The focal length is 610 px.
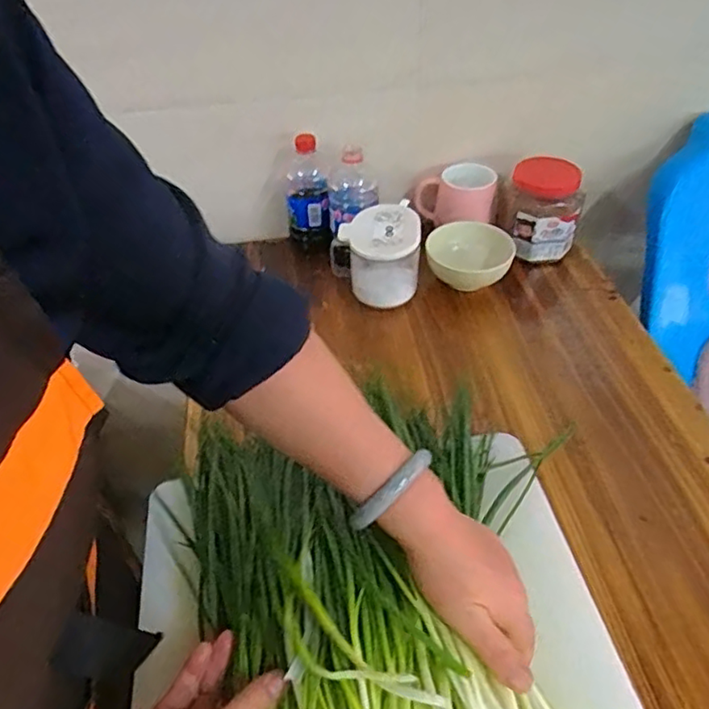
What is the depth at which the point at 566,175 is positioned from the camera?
0.84m

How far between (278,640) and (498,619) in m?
0.14

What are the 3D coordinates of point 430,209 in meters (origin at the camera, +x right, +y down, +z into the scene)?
(0.117, -0.224, 0.949)

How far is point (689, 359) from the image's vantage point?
965 mm

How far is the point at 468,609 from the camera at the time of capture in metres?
0.38

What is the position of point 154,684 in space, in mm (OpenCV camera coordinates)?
(-154, 253, 458)

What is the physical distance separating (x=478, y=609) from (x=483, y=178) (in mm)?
672

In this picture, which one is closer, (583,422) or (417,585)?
(417,585)

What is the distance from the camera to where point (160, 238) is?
1.053 feet

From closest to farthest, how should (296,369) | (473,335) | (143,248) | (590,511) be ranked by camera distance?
(143,248), (296,369), (590,511), (473,335)

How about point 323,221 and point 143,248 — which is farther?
point 323,221

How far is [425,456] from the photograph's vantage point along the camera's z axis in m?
0.41

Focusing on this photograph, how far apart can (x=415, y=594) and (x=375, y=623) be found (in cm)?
3.4

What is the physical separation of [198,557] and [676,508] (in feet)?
1.49

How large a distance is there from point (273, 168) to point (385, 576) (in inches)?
25.81

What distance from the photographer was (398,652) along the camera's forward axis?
1.212ft

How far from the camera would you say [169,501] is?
1.794 ft

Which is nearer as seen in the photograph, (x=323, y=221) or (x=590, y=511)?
(x=590, y=511)

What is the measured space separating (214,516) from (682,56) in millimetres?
801

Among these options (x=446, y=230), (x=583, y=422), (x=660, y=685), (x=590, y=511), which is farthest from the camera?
(x=446, y=230)

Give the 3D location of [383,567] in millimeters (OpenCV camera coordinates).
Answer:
(20, 145, 411)

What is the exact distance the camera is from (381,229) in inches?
31.47

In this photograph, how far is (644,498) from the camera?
60.4 cm
